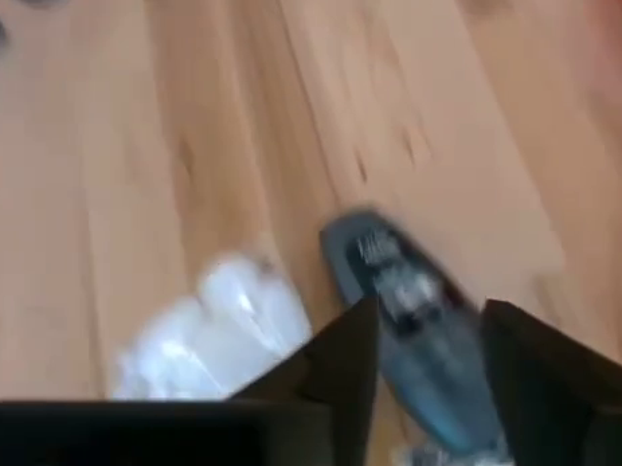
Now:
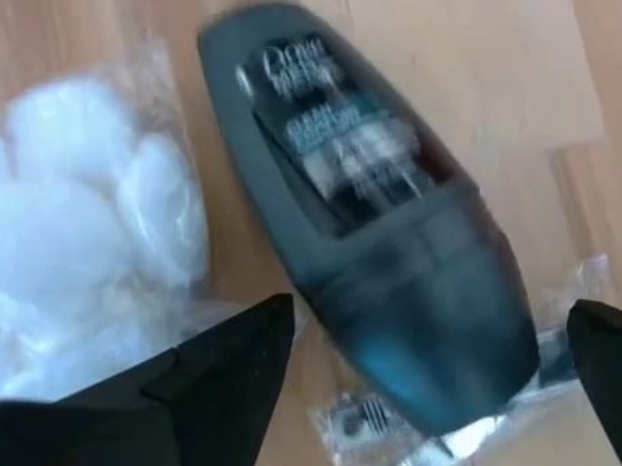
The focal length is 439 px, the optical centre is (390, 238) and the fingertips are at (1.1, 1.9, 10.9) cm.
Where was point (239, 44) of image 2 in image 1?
[345, 236]
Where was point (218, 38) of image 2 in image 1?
[332, 233]
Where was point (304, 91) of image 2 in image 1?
[381, 260]
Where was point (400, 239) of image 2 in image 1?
[434, 341]
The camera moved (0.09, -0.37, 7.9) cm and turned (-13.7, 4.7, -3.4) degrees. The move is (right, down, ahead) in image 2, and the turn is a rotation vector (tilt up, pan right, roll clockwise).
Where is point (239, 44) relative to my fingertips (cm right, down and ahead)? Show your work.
In image 1: (345, 236)
Lens distortion: small
Without the rotation = (345, 236) rotated by (13.7, -4.7, 3.4) degrees = (309, 124)
Disparity in y = 124 - 44 = 80 px
Pixels from centre = 124 - 238 = -114 px
Depth = (focal length · move down - pixels from centre · move ahead) / disparity = (439 · (-0.37) - (-114) · 7.9) / 80 = (-162.43 - (-900.6)) / 80 = 738.17 / 80 = 9.2 cm
Right of the camera = (x - centre x) · depth / focal length = (239 - 390) · 9.2 / 439 = -3.2 cm
Down from the camera = (y - centre y) · depth / focal length = (44 - 238) · 9.2 / 439 = -4.1 cm
From the fingertips = (right, down, depth) - fingertips = (-3.2, -4.1, 9.2) - (1.1, 1.9, 10.9) = (-4.3, -6.0, -1.7) cm
If I closed now, would that point be between the fingertips? no
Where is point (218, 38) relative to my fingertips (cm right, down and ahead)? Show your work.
In image 1: (332, 233)
Lens distortion: small
Without the rotation = (332, 233) rotated by (13.7, -4.7, 3.4) degrees = (296, 120)
Disparity in y = 120 - 38 = 82 px
Pixels from centre = 120 - 238 = -118 px
Depth = (focal length · move down - pixels from centre · move ahead) / disparity = (439 · (-0.37) - (-118) · 7.9) / 82 = (-162.43 - (-932.2)) / 82 = 769.77 / 82 = 9.4 cm
Right of the camera = (x - centre x) · depth / focal length = (218 - 390) · 9.4 / 439 = -3.7 cm
Down from the camera = (y - centre y) · depth / focal length = (38 - 238) · 9.4 / 439 = -4.3 cm
From the fingertips = (right, down, depth) - fingertips = (-3.7, -4.3, 9.4) - (1.1, 1.9, 10.9) = (-4.8, -6.2, -1.5) cm
If I closed now, would that point be between the fingertips? no
